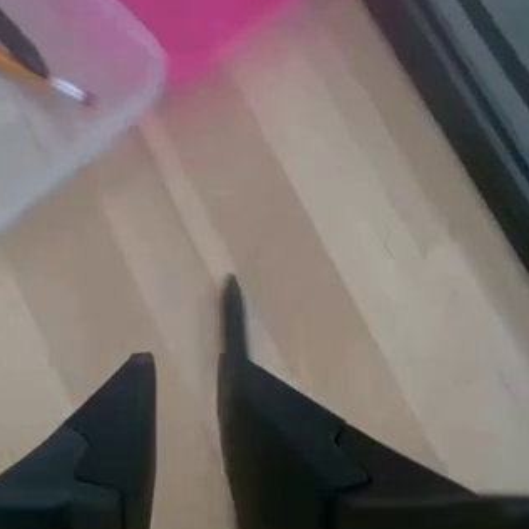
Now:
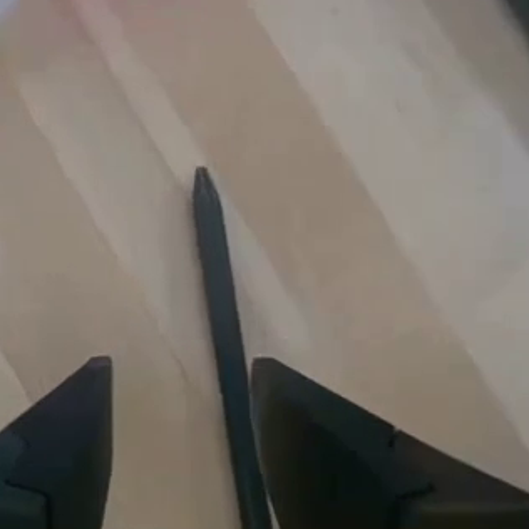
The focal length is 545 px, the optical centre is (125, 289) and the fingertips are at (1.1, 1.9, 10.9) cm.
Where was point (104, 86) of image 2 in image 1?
[164, 204]
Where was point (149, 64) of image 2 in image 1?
[199, 192]
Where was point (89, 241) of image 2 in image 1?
[142, 319]
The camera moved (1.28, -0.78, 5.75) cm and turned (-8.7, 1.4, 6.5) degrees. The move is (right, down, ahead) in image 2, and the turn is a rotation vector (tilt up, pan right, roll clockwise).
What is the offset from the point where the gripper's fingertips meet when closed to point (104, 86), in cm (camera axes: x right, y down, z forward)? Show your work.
Same point in image 1: (164, 204)
Lens distortion: small
With the camera's turn undone = (164, 204) rotated by (8.7, -1.4, -6.5) degrees = (137, 114)
Shift in x = 137 - 104 = 33 px
Pixels from centre = 137 - 125 = 12 px
Depth = (focal length × move right - pixels from centre × move ahead) / shift = (545 × 1.28 - 12 × 5.75) / 33 = (697.6 - 69) / 33 = 628.6 / 33 = 19.0 cm
Right of the camera = (x - centre x) × depth / focal length = (104 - 125) × 19.0 / 545 = -0.7 cm
Down from the camera = (y - centre y) × depth / focal length = (86 - 289) × 19.0 / 545 = -7.1 cm
Offset = (right, down, depth) - fingertips = (-0.7, -7.1, 19.0) - (1.1, 1.9, 10.9) = (-1.8, -9.0, 8.1) cm
Between the fingers? no
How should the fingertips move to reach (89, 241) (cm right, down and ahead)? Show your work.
Same point in image 1: (142, 319)
Lens distortion: small
With the camera's turn undone = (142, 319) rotated by (8.7, -1.4, -6.5) degrees = (127, 235)
Shift in x = 127 - 89 = 38 px
Pixels from centre = 127 - 125 = 2 px
Depth = (focal length × move right - pixels from centre × move ahead) / shift = (545 × 1.28 - 2 × 5.75) / 38 = (697.6 - 11.5) / 38 = 686.1 / 38 = 18.1 cm
Right of the camera = (x - centre x) × depth / focal length = (89 - 125) × 18.1 / 545 = -1.2 cm
Down from the camera = (y - centre y) × depth / focal length = (241 - 289) × 18.1 / 545 = -1.6 cm
Offset = (right, down, depth) - fingertips = (-1.2, -1.6, 18.1) - (1.1, 1.9, 10.9) = (-2.3, -3.5, 7.2) cm
Between the fingers? no
